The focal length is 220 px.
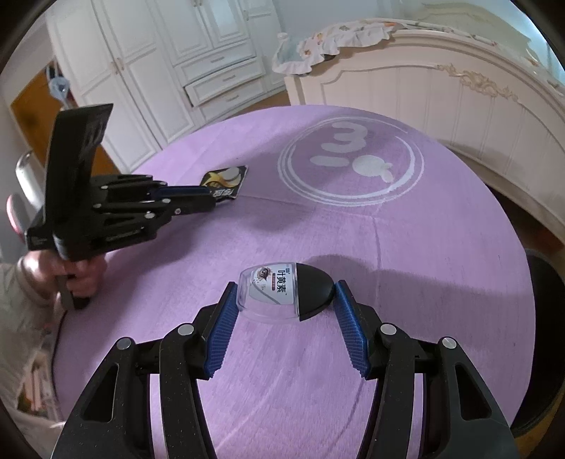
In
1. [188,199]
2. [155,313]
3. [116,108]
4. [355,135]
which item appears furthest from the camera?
[116,108]

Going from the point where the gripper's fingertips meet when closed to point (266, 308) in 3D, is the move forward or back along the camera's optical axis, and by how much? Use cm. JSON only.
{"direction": "back", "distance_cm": 2.0}

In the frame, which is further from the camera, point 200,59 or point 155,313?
point 200,59

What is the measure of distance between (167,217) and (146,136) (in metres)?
1.931

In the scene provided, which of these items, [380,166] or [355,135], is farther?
[355,135]

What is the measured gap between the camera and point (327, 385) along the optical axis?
0.096 metres

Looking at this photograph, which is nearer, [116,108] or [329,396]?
[329,396]

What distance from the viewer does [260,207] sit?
190 millimetres

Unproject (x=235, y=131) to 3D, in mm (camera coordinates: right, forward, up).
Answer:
(-74, 297, 158)

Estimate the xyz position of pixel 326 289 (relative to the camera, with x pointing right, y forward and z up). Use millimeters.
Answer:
(23, 114, -29)

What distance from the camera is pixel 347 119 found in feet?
0.809

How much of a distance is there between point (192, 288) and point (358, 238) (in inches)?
5.08

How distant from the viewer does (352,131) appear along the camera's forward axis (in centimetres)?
22.9

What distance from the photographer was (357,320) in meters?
0.082

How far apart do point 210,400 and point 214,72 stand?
7.434ft

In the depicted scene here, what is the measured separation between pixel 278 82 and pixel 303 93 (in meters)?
1.412

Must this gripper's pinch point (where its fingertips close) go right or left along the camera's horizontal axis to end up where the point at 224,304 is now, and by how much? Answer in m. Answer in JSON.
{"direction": "left", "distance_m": 0.029}

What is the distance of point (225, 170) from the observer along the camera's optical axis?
241 millimetres

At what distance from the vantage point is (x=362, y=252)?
141mm

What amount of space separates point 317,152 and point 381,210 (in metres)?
0.102

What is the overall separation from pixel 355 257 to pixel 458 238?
0.273 ft

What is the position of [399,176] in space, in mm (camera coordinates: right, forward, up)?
(104, 171, 53)

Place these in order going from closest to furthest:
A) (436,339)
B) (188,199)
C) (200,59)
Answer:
(436,339) < (188,199) < (200,59)

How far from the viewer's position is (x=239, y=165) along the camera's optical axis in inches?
9.44

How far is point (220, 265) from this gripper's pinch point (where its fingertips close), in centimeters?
6.1

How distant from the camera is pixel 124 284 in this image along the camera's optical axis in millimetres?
174

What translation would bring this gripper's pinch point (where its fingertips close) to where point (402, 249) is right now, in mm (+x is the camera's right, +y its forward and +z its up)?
(80, 4, 28)
